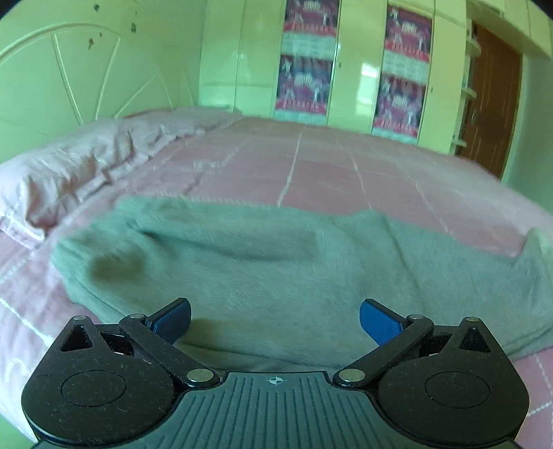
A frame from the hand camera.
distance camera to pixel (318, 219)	294mm.
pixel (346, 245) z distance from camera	266mm.
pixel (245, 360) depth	148mm.
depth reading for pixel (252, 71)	1580mm.
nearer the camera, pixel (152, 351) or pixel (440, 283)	Pixel (152, 351).
